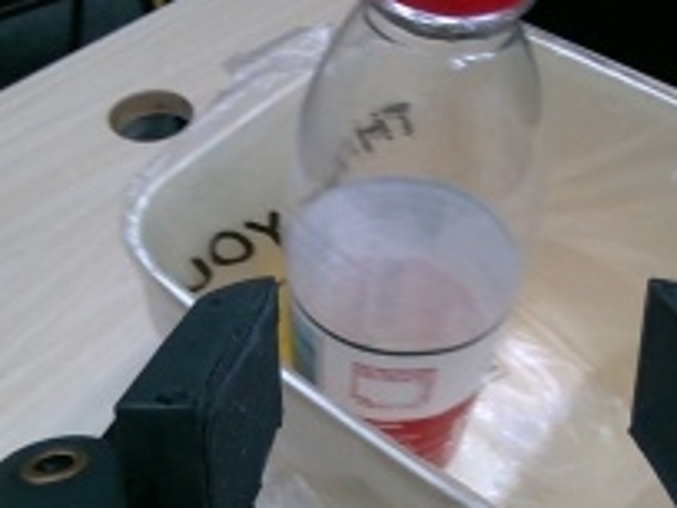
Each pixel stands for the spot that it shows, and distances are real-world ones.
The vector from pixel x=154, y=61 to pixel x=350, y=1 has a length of 15 cm.
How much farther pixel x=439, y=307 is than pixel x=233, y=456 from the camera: 9 cm.
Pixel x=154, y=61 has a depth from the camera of 49 cm.
